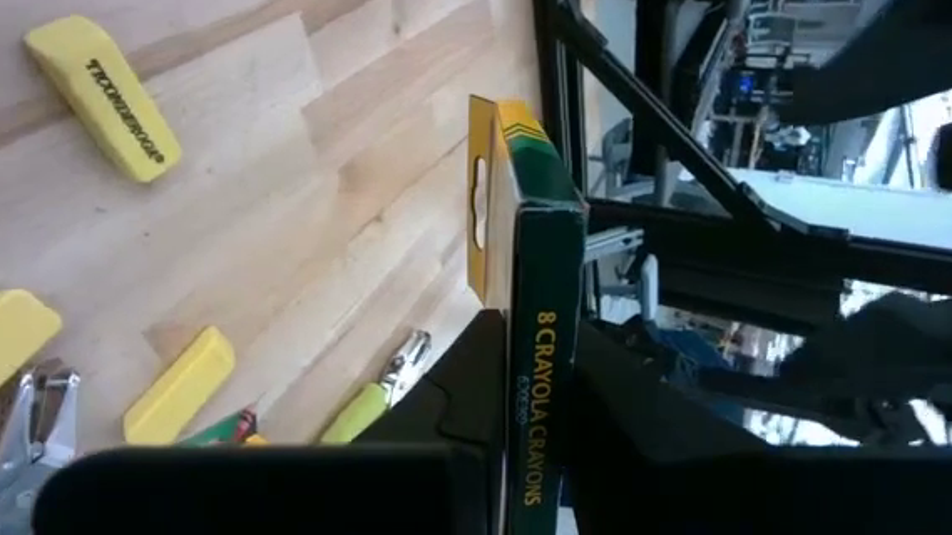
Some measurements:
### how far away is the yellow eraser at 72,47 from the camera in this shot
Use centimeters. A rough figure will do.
18 centimeters

